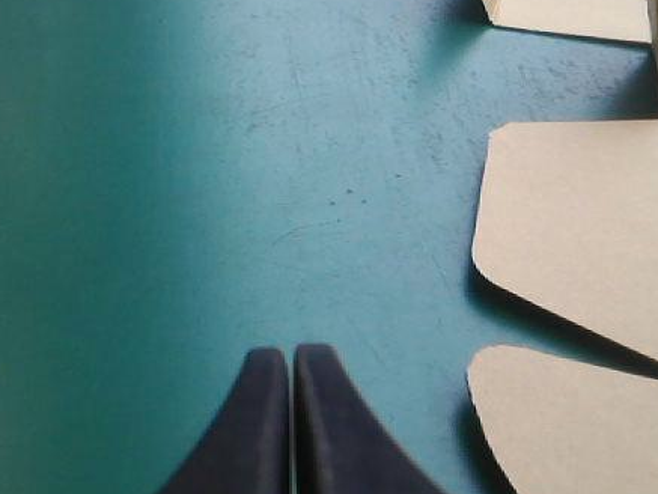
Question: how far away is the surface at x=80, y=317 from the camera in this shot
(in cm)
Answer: 33.3 centimeters

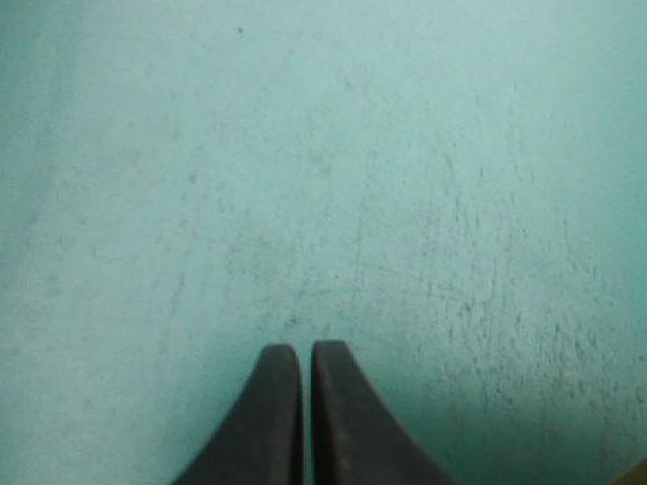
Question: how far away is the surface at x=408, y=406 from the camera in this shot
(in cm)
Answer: 35.0 centimeters

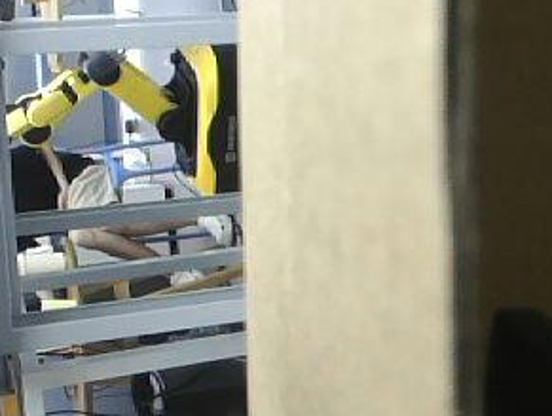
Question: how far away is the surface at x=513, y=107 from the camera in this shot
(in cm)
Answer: 12.0 centimeters

